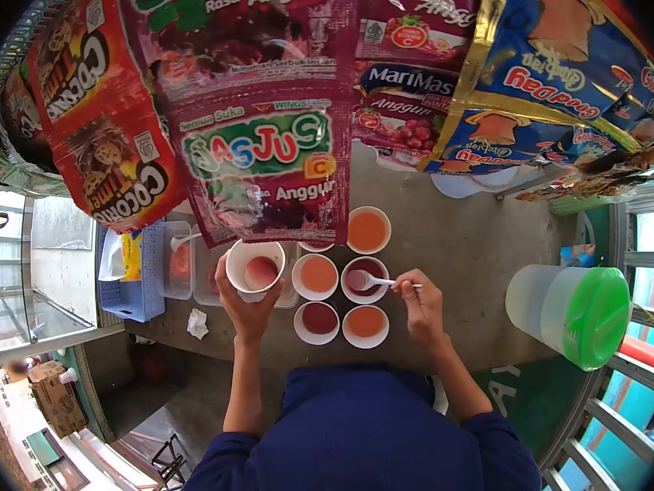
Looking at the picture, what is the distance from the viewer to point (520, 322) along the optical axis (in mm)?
380

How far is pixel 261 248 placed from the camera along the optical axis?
350 millimetres

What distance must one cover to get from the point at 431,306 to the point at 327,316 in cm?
24.4

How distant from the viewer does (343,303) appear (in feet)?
1.281

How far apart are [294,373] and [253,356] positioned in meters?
0.173

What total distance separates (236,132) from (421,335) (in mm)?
317

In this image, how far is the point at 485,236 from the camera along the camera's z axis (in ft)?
1.454

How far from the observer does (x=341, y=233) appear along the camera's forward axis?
4.85 inches

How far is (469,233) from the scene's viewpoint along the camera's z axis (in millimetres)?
446

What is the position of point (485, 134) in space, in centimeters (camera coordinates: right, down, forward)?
(9.2, -6.6, 11.6)

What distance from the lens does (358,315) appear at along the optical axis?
0.611 metres

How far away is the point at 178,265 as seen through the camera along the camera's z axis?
0.515 meters

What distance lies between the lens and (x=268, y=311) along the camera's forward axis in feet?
1.069

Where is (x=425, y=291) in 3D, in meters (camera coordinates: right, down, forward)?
(0.129, 0.059, 0.306)

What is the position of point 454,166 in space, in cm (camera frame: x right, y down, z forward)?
(10.7, -6.7, 18.5)
